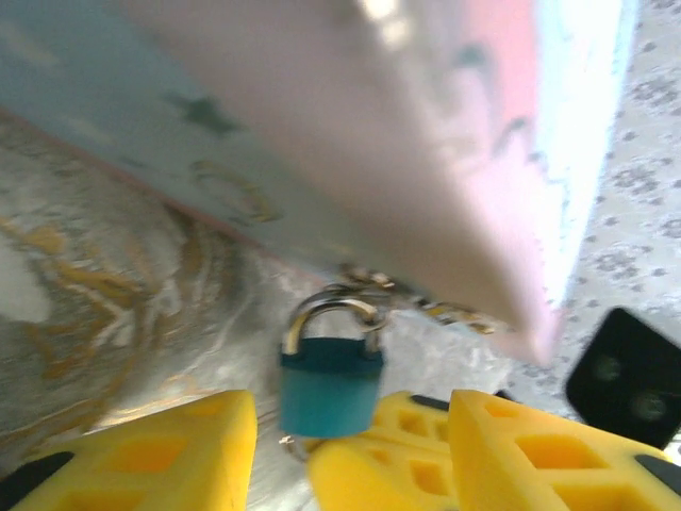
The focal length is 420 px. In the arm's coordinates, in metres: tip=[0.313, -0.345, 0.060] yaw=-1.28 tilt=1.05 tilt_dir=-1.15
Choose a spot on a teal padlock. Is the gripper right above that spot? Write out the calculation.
Teal padlock: pixel (330, 373)
Going straight down, the gripper lands at: (213, 357)
Gap right in the image ≈ -0.003 m
Gap up in the image ≈ 0.011 m (measured in the arm's xy plane; from this camera angle, the point appears below the landing spot)
Image right, in the arm's axes = (cos(yaw), sin(yaw)) = (cos(-1.28), sin(-1.28)) = (0.287, -0.958)
Image up, in the arm's axes = (-sin(yaw), cos(yaw)) = (0.958, 0.287)
Move = gap right × image right + gap up × image up = -0.003 × (0.287, -0.958) + 0.011 × (0.958, 0.287) = (0.010, 0.006) m
Goal = tip + move = (0.313, -0.345) + (0.010, 0.006) = (0.323, -0.339) m
Distance to move = √(0.010² + 0.006²) = 0.012 m
Lined up (within 0.02 m)? 0.012 < 0.02, so yes
